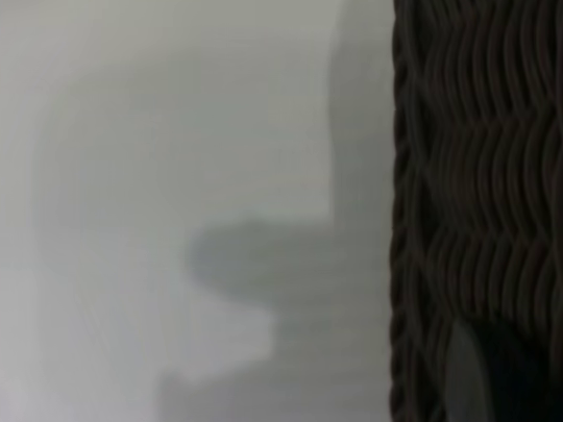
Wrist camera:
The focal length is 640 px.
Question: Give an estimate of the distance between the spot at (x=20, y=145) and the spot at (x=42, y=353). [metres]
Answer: 0.093 metres

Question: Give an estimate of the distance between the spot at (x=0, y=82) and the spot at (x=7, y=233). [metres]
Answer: 0.069 metres

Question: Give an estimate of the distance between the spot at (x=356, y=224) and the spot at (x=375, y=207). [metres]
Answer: 0.011 metres

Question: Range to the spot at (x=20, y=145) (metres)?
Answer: 0.288 metres

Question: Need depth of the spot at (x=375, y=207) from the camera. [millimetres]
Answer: 279 millimetres

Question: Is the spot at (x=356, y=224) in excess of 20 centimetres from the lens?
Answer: Yep

